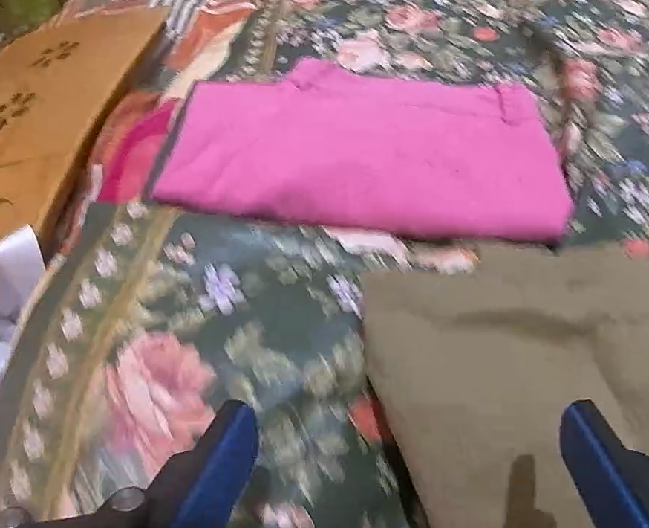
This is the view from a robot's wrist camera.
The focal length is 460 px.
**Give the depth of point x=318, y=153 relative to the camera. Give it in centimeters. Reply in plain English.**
Maybe 26.9cm.

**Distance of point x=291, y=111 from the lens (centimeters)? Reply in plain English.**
About 30.5cm.

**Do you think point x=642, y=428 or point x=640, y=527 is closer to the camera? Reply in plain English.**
Closer: point x=640, y=527

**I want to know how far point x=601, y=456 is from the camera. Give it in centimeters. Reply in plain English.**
7.6cm or so.

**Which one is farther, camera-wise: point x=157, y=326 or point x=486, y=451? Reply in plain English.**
Farther: point x=157, y=326

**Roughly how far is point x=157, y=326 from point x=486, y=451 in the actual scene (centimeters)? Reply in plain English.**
Just about 13.8cm.

